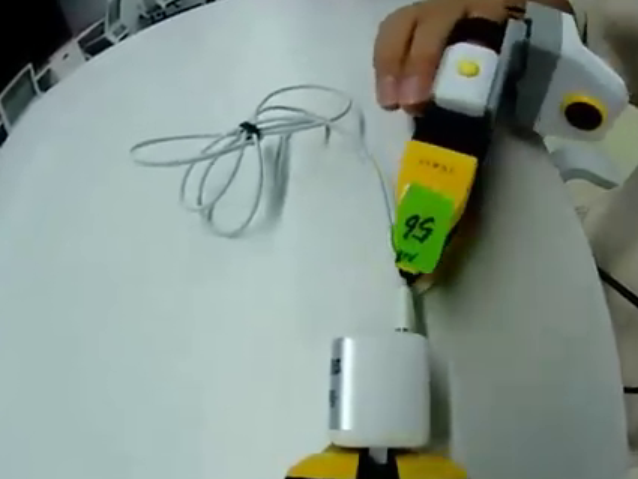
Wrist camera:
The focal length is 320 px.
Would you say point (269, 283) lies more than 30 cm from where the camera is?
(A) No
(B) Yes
(A)
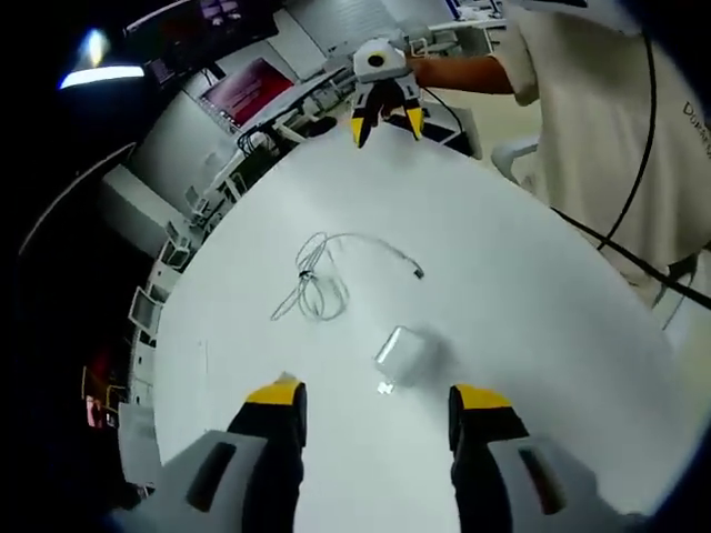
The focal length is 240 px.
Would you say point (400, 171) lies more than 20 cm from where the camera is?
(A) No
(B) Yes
(B)
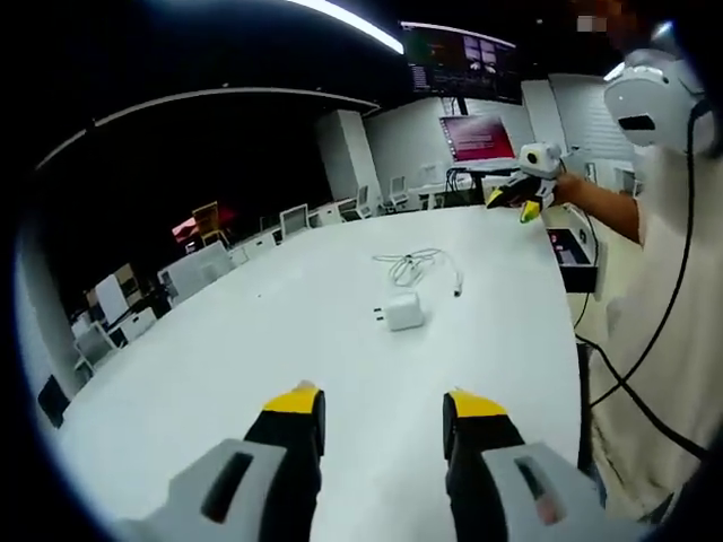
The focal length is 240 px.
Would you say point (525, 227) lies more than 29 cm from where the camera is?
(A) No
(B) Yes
(B)
